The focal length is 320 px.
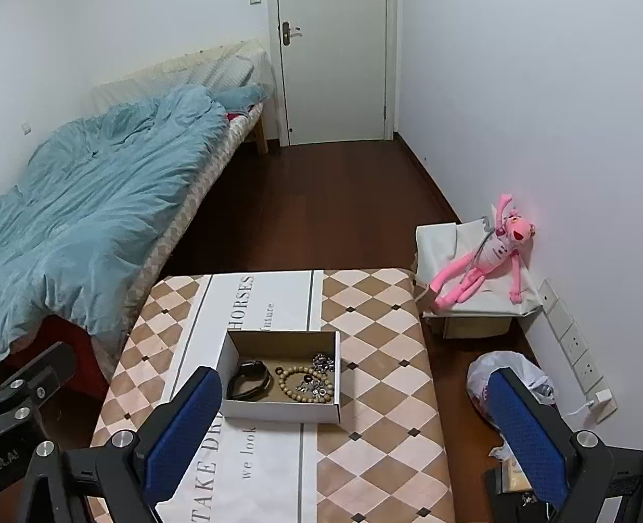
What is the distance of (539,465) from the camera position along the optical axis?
0.059 m

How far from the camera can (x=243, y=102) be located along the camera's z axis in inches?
71.10

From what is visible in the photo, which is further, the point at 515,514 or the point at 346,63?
the point at 346,63

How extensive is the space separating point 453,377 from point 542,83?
0.942 metres

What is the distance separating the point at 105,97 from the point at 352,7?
209.5 cm

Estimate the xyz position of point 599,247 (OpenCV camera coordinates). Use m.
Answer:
(0.639, -0.044, 0.536)

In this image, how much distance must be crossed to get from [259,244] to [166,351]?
101.0 centimetres

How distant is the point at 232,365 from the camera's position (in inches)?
18.98

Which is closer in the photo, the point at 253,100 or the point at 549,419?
the point at 549,419

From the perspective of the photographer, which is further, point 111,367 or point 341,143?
point 341,143

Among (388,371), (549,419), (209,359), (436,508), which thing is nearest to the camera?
(549,419)

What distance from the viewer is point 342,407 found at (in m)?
0.438

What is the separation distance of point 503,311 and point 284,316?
0.665m

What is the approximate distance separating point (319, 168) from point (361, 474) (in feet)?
6.593

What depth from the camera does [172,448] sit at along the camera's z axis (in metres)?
0.071

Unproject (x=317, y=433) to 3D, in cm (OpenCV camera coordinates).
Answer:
(-1.0, 24.2, 40.9)

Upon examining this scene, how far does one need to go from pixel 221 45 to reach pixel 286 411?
8.211 feet

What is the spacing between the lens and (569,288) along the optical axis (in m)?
0.660

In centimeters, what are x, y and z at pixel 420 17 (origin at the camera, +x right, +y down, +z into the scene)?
(54.6, -149.4, 146.6)

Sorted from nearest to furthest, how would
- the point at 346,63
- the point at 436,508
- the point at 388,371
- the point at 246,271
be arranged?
the point at 436,508
the point at 388,371
the point at 246,271
the point at 346,63

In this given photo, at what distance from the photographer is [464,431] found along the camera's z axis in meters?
0.752

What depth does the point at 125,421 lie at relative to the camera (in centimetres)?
42.1

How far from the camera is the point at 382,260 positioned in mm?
1369
